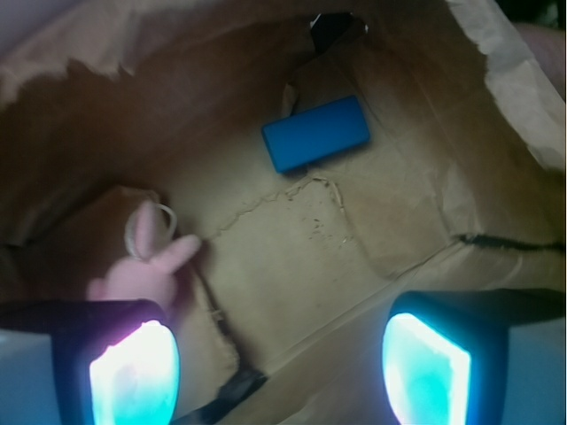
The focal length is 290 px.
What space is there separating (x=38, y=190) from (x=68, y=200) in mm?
23

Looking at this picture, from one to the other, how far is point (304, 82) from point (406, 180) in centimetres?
9.7

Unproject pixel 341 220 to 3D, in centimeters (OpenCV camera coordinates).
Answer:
(5.0, 0.3, 20.3)

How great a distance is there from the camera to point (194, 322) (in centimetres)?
19.8

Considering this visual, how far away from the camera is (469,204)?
0.18 m

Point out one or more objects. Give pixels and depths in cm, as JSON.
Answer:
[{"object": "blue block", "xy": [317, 134], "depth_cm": 18.4}, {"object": "bunny", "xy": [141, 270], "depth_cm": 16.3}]

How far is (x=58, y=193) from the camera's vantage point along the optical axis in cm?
17.9

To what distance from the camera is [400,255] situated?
0.641 ft

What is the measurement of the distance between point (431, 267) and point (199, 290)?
0.512 ft

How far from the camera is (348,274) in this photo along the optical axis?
19.9cm

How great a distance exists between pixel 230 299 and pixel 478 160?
17.8 centimetres

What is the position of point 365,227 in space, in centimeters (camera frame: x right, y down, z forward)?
(6.6, 0.7, 20.0)

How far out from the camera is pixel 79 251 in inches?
7.77

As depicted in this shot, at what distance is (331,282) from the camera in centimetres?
19.9

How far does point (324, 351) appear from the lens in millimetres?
191
